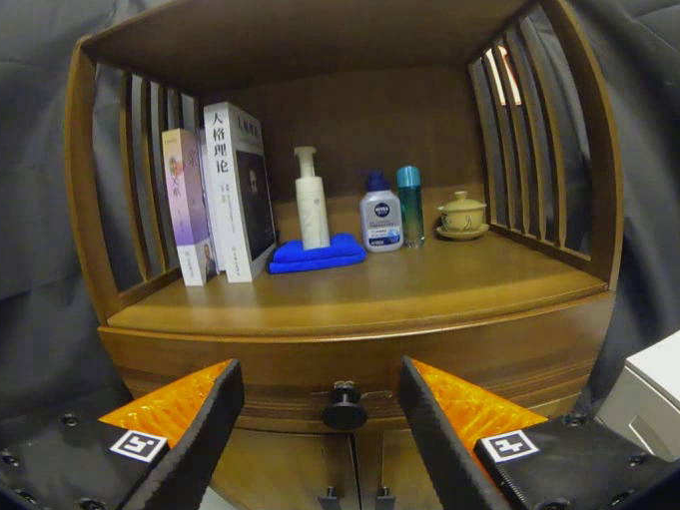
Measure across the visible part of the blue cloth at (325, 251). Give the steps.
Real span ≈ 12.4 cm
Edges: (273, 259), (362, 246)
Span in the image = √((362 - 273)² + (259 - 246)²) = 90 px
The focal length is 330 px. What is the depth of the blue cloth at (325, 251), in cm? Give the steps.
Depth = focal length · real span / span in the image = 330 · 12.4 / 90 = 45.5 cm
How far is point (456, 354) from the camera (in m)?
0.249
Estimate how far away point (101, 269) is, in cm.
30.2
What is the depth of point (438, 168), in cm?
56.3
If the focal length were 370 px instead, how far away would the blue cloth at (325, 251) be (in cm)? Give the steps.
Depth = focal length · real span / span in the image = 370 · 12.4 / 90 = 51.0 cm
